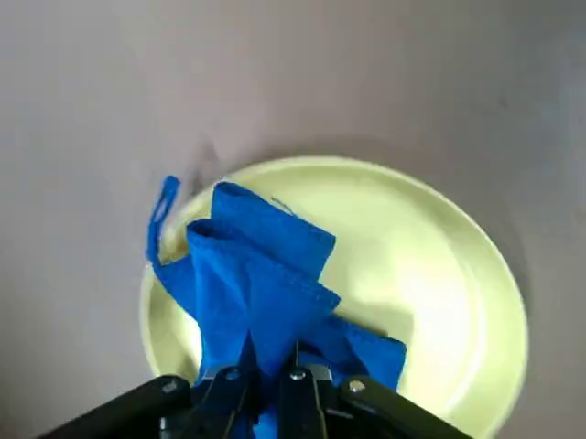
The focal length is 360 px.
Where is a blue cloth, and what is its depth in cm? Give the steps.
Pixel: (251, 290)
Edge pixels: (268, 383), (284, 212)
Size in pixels = √((284 - 268)² + (383 - 212)²) = 172 px
Actual size ≈ 6.5 cm
Depth = focal length × actual size / size in pixels = 360 × 6.5 / 172 = 13.6 cm
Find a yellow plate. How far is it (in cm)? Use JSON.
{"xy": [417, 274], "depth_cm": 17.5}
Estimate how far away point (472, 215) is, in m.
0.168
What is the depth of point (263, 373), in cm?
12.1
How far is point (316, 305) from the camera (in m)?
0.136
